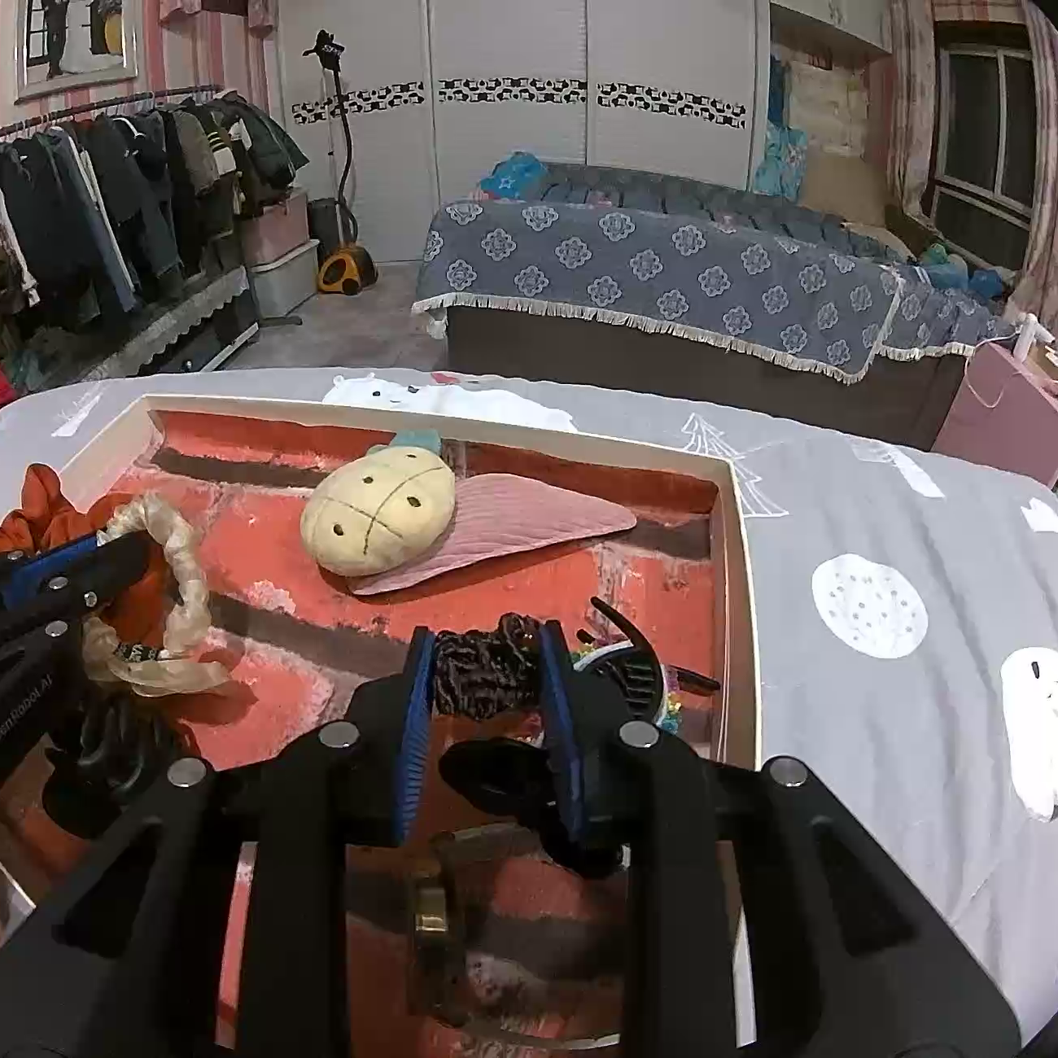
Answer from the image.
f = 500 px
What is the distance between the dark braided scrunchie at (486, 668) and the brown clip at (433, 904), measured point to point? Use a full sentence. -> A string stretched from the dark braided scrunchie at (486, 668) to the brown clip at (433, 904) would measure 5.7 centimeters.
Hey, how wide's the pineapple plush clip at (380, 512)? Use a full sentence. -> The estimated width of the pineapple plush clip at (380, 512) is 5.9 centimeters.
